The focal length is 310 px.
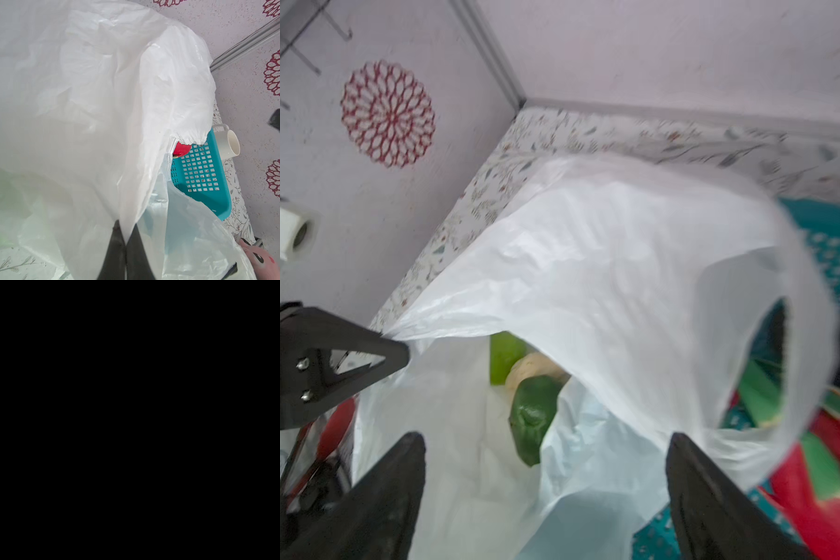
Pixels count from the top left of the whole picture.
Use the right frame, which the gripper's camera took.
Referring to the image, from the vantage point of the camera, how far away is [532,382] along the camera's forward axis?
30.3cm

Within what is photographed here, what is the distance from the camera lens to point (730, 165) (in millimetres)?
415

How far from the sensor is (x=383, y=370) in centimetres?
22.2

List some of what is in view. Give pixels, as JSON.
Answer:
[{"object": "lime-green ball", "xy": [506, 351]}, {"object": "pale yellowish pear", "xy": [538, 369]}]

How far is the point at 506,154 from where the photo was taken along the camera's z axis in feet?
2.132

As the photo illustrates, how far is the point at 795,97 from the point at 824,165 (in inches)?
4.08

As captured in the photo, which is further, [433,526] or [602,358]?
[433,526]

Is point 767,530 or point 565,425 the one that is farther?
point 565,425

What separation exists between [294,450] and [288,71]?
596 mm

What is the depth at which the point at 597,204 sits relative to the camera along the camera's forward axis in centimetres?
18.3

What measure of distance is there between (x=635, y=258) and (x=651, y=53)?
0.434 m

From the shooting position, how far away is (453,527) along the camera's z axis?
24.7 cm

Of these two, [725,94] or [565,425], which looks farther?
[725,94]

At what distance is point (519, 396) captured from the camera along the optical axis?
11.57 inches

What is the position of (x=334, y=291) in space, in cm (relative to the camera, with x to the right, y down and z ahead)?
(-45.6, 2.1, 61.3)

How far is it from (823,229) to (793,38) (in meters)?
0.249

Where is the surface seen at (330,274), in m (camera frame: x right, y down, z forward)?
(-0.453, -0.012, 0.596)

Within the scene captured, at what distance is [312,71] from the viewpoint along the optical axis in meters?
0.474
